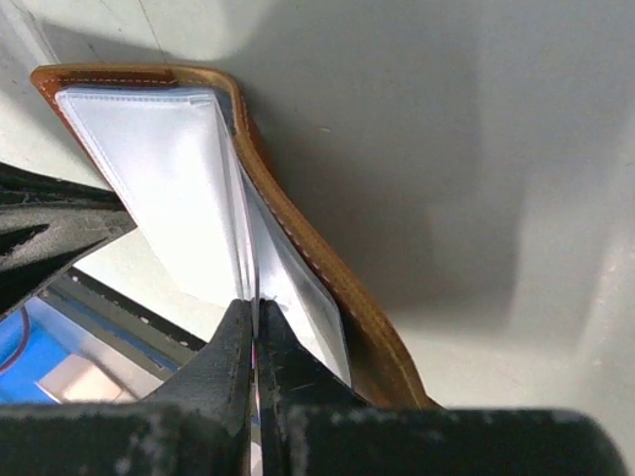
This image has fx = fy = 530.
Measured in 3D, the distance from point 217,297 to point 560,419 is 17 cm.
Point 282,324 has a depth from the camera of 12 cm.
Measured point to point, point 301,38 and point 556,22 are 4 cm apart.
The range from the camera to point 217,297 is 20 cm.
